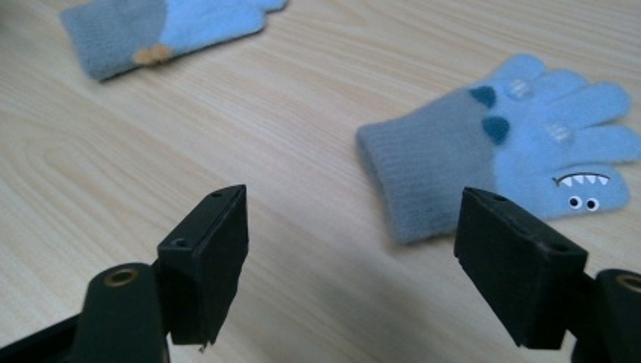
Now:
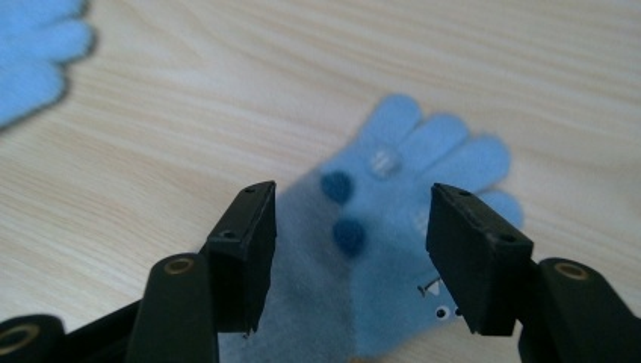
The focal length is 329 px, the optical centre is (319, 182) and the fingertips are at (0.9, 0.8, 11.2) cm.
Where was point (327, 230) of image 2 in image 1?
[477, 123]
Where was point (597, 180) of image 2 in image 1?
out of view
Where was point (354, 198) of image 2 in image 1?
[497, 108]
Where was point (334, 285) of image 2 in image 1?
[481, 164]
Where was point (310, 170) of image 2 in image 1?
[457, 88]
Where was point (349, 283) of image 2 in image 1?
[493, 165]
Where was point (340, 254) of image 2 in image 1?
[488, 141]
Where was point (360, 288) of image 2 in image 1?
[503, 169]
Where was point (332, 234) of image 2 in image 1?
[481, 126]
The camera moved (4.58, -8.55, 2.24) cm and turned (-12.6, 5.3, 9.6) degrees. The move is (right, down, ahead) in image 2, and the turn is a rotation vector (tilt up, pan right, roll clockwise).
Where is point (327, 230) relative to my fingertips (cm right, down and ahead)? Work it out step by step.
Same point in image 1: (477, 123)
Lens distortion: small
Without the rotation = (477, 123) rotated by (12.6, -5.3, -9.6) degrees = (433, 23)
Parallax in y = 23 - 230 = -207 px
Pixels from centre = 23 - 182 = -159 px
Depth = (focal length × move down - pixels from centre × move ahead) / parallax = (329 × (-8.55) - (-159) × 2.24) / (-207) = (-2812.95 - (-356.16)) / (-207) = -2456.79 / (-207) = 11.9 cm
Right of the camera = (x - centre x) × depth / focal length = (327 - 319) × 11.9 / 329 = 0.3 cm
Down from the camera = (y - centre y) × depth / focal length = (230 - 182) × 11.9 / 329 = 1.7 cm
Offset = (right, down, depth) - fingertips = (0.3, 1.7, 11.9) - (0.9, 0.8, 11.2) = (-0.6, 0.9, 0.7) cm
If I closed now, would that point be between the fingertips? maybe
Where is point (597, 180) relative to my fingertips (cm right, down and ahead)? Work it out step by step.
Same point in image 1: out of view, so can't triangulate
Estimated depth ≈ 13.3 cm
Right of the camera ≈ 11.4 cm
Down from the camera ≈ -0.1 cm
Offset = (right, down, depth) - fingertips = (11.4, -0.1, 13.3) - (0.9, 0.8, 11.2) = (10.5, -0.9, 2.1) cm
If I closed now, would that point be between the fingertips? no
